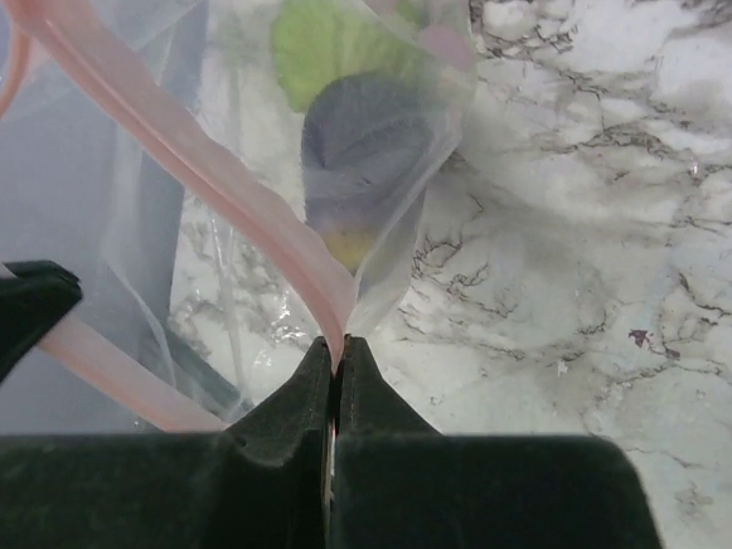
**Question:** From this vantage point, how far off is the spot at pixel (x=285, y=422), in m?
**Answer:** I'd say 0.083 m.

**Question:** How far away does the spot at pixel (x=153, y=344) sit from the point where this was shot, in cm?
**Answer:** The camera is 63.6 cm from the spot at pixel (x=153, y=344).

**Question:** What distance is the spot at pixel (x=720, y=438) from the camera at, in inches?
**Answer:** 9.1 in or so.

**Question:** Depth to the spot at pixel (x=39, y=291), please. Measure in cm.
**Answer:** Depth: 14.9 cm.

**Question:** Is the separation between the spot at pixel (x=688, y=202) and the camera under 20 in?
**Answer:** yes

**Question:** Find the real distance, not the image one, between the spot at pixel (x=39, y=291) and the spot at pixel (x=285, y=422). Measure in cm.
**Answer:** 11.1 cm

